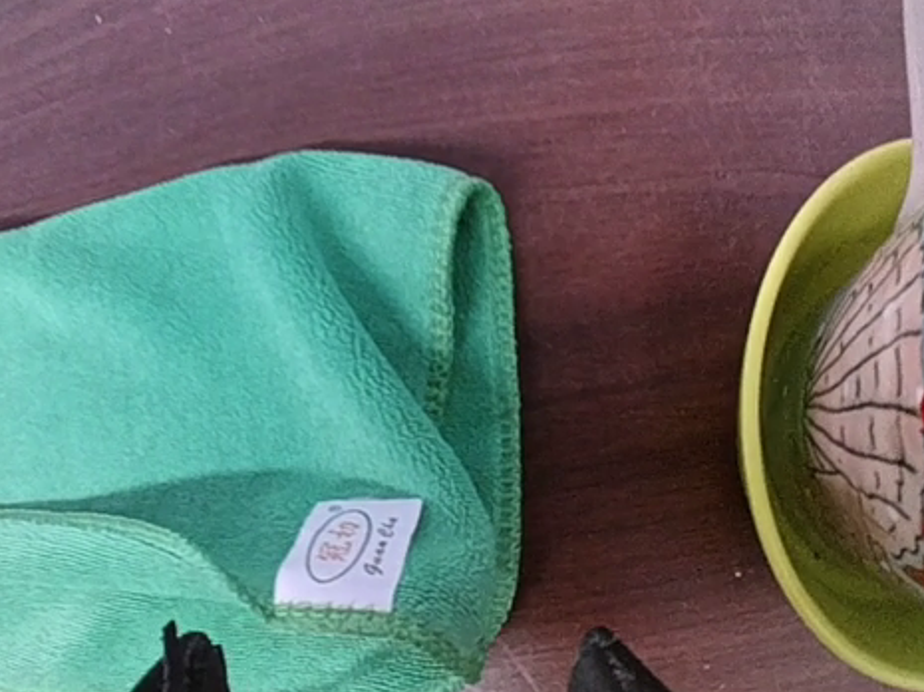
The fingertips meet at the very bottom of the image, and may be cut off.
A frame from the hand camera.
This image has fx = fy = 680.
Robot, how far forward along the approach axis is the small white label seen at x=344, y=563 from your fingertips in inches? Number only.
1.3
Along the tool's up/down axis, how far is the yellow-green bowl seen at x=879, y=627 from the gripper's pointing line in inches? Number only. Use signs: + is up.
-0.4
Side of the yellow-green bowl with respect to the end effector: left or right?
right
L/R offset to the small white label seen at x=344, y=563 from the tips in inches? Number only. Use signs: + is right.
-0.4
